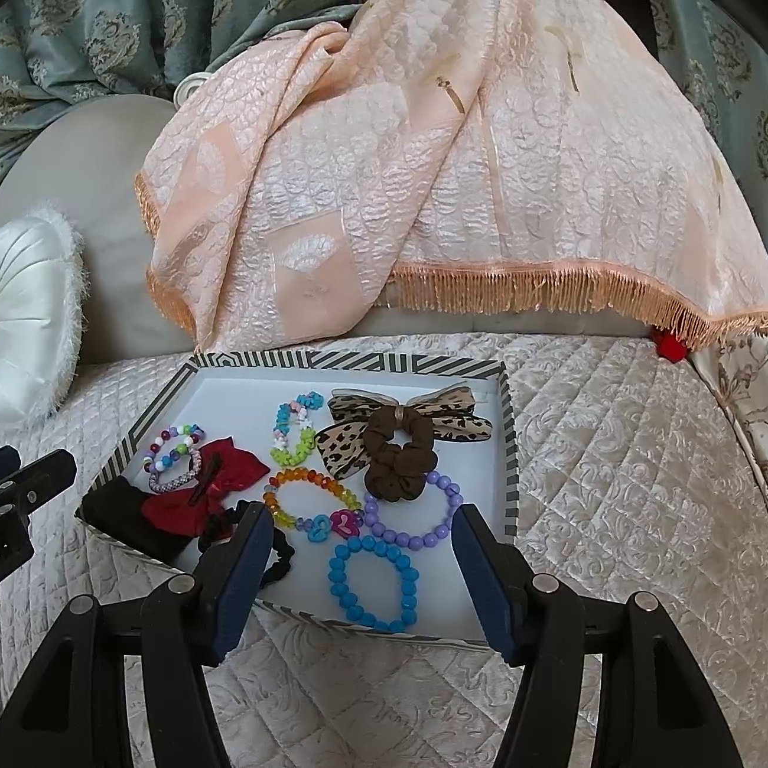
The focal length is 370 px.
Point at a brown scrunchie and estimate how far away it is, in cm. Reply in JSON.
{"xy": [397, 470], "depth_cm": 23.7}
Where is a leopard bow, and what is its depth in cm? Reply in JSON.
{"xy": [449, 406], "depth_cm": 27.7}
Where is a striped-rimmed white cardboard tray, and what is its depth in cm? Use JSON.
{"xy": [233, 393], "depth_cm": 37.4}
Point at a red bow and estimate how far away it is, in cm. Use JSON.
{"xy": [230, 468], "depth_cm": 27.9}
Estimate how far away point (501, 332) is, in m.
0.400
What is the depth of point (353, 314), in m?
0.389
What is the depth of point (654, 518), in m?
0.198
